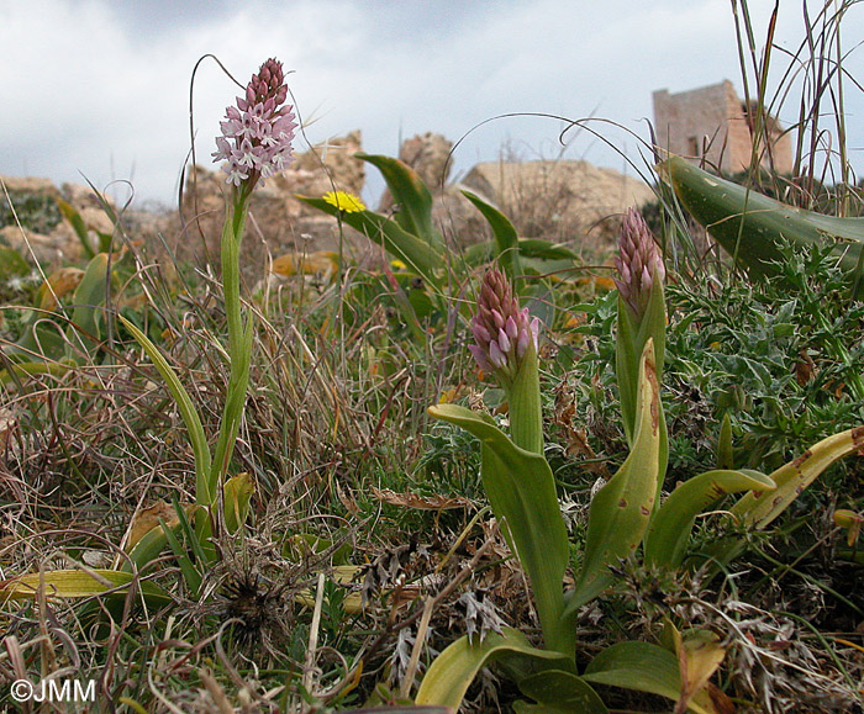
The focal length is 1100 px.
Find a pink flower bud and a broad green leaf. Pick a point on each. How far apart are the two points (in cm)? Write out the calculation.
Pink flower bud: pixel (501, 327), depth ≈ 43.9 cm
Broad green leaf: pixel (623, 493), depth ≈ 45.4 cm
Gap across the image ≈ 8.6 cm
Depth gap = 45.4 − 43.9 = 1.5 cm
Distance = √(gap across the image² + depth gap²) = √(8.6² + 1.5²) = 8.7 cm
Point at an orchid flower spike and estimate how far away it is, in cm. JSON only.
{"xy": [257, 131], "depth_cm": 52.3}
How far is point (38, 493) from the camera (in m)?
0.70
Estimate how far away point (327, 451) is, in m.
0.71
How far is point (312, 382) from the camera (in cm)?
73.6
